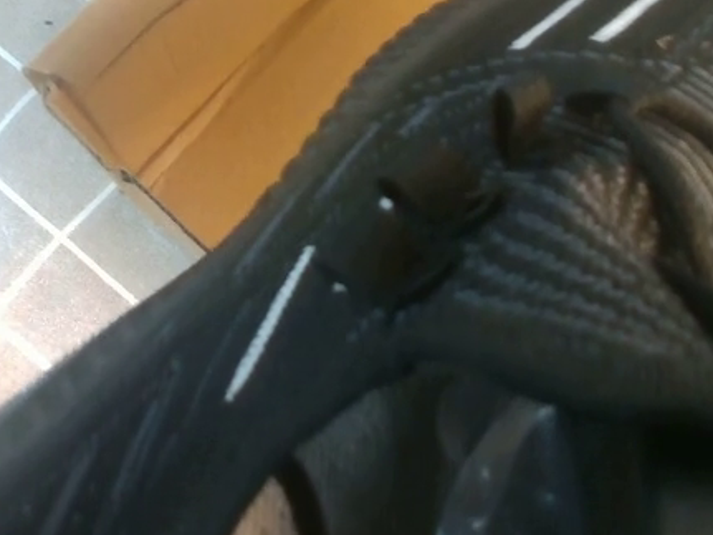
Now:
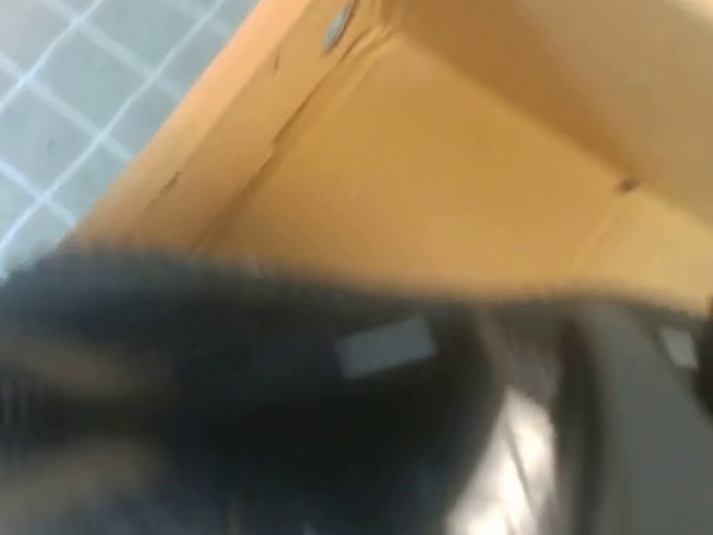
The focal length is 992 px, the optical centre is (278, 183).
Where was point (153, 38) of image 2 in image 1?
out of view
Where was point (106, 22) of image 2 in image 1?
out of view
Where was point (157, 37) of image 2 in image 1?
out of view
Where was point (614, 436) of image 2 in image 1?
on the gripper
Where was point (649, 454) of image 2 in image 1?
on the gripper
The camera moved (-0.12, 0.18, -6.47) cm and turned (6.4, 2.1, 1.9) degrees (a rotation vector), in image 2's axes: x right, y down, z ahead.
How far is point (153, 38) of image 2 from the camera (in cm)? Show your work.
Match in image 1: out of view, so can't triangulate
Depth by eye ≈ 48.1 cm
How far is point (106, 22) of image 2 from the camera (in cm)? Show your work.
Match in image 1: out of view, so can't triangulate
Depth by eye ≈ 48.3 cm
